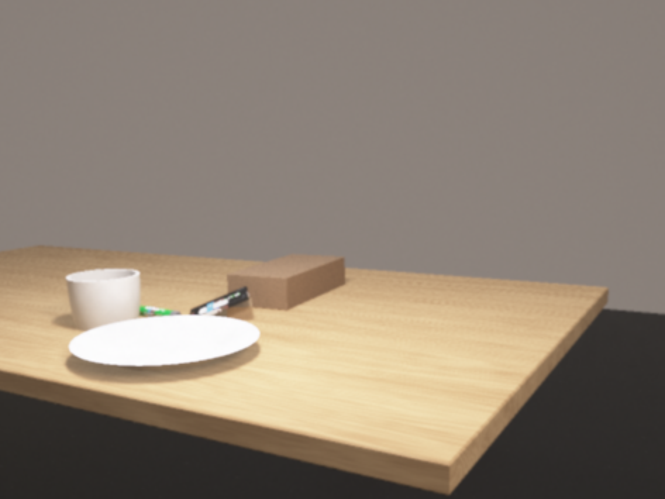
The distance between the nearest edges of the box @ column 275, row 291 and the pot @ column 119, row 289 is 15.7 cm.
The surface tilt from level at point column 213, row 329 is 22°.
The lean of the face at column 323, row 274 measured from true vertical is 1°.
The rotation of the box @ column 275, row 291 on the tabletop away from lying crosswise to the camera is 66°.
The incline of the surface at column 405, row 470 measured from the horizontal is 90°.
